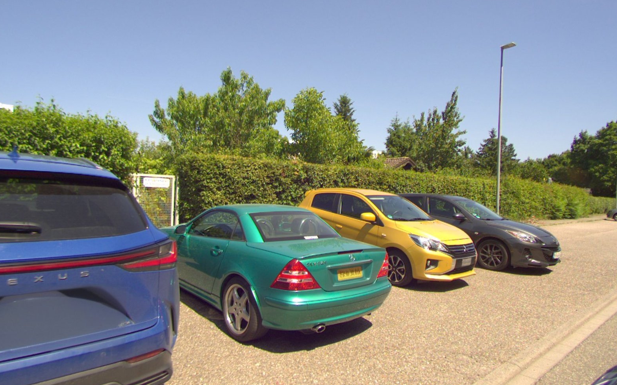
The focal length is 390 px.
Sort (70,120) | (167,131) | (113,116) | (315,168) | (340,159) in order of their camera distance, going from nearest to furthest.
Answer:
1. (70,120)
2. (113,116)
3. (315,168)
4. (167,131)
5. (340,159)

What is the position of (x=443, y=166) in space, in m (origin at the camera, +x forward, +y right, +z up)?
(21.83, 7.34, 1.37)

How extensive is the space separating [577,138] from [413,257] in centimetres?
7731

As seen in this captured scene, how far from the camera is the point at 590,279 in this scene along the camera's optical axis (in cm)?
789

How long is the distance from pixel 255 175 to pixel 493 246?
5.77 meters

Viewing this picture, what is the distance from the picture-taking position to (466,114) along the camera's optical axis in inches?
837

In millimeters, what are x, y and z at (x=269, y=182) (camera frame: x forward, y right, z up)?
(10754, -1072, 256)

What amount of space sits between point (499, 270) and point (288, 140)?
807 cm

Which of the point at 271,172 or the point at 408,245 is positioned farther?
the point at 271,172

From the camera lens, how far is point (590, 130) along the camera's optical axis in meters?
68.2

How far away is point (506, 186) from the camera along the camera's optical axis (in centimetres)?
2191

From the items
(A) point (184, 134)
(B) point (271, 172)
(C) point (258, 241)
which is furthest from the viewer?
(A) point (184, 134)

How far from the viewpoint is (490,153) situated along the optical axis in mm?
64689

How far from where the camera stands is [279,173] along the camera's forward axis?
10.8 meters

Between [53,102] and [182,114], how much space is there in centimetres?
464

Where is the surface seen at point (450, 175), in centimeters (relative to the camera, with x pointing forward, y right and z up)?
(1997, 704, 78)

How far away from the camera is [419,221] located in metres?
6.84

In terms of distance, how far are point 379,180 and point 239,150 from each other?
5553 millimetres

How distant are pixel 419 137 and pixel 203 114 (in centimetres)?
1500

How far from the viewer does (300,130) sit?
1443 cm

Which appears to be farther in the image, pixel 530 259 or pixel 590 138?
pixel 590 138

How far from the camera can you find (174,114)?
37.1ft

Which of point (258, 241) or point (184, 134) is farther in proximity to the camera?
point (184, 134)
